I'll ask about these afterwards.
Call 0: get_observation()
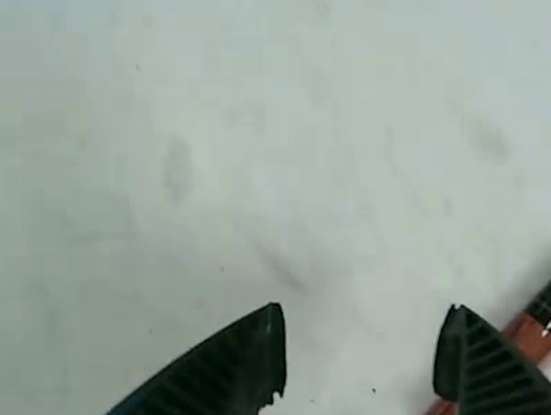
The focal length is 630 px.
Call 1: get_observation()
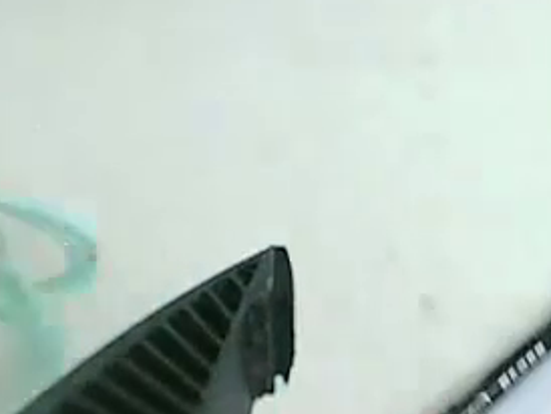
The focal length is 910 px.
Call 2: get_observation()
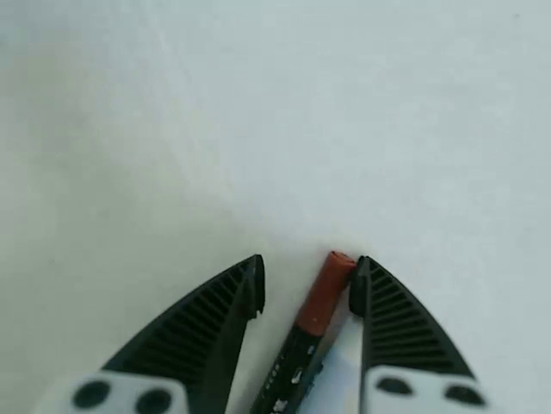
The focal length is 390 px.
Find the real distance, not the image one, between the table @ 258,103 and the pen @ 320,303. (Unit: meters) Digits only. 0.072
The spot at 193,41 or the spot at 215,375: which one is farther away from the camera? spot at 193,41
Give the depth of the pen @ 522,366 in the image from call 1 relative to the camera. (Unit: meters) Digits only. 0.383
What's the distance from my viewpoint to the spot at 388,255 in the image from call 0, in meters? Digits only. 0.181
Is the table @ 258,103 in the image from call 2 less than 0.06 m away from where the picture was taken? no
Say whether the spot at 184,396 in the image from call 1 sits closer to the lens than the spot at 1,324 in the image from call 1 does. yes
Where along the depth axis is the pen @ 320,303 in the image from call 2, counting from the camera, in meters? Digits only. 0.135
